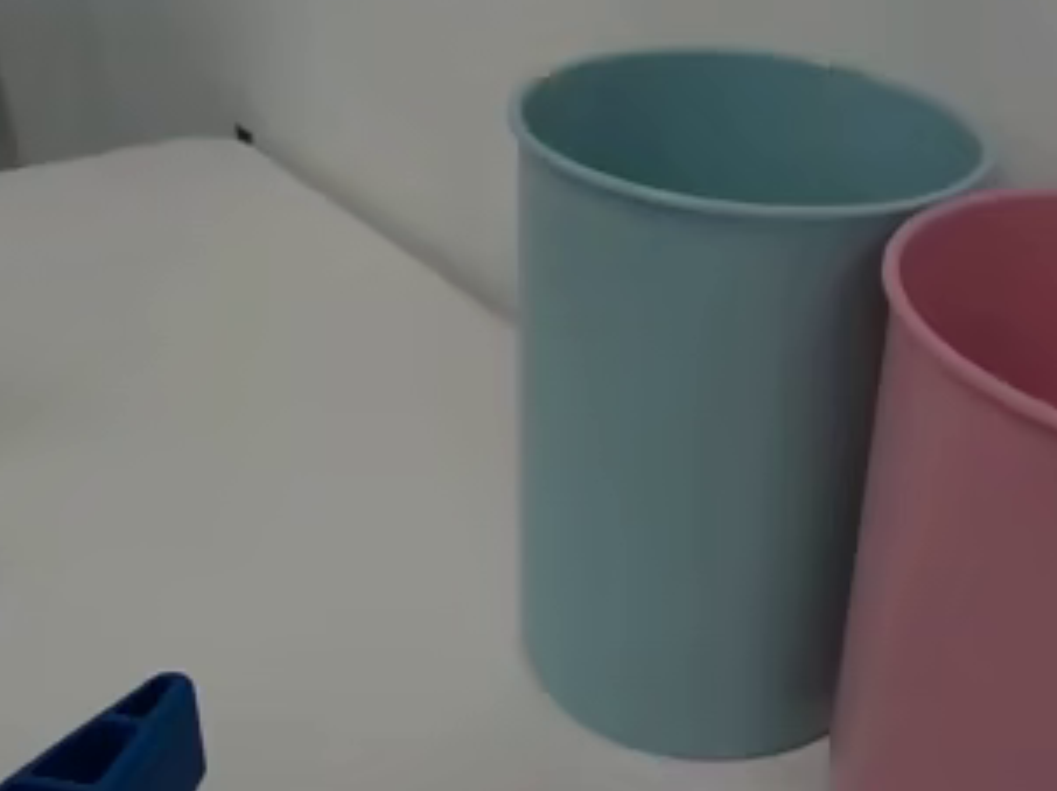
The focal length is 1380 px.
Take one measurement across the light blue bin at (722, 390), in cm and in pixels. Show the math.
Actual span ≈ 26.6 cm
Opposite edges: (752, 54), (752, 757)
Span in the image = 757 − 54 = 703 px
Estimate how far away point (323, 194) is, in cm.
94.5
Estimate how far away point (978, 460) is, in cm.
32.9
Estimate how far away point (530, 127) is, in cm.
47.3
